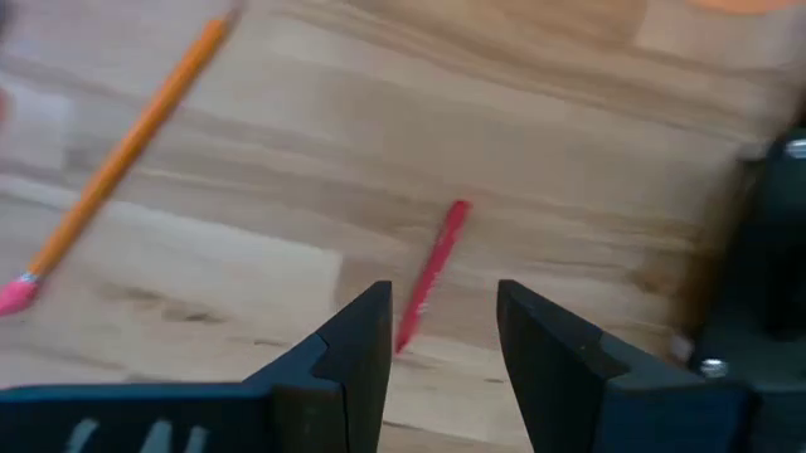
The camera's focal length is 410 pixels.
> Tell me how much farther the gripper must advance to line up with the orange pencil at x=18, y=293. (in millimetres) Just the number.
89
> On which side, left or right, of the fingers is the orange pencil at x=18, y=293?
left
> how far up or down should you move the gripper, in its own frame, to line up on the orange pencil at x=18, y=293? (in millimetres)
down by 50
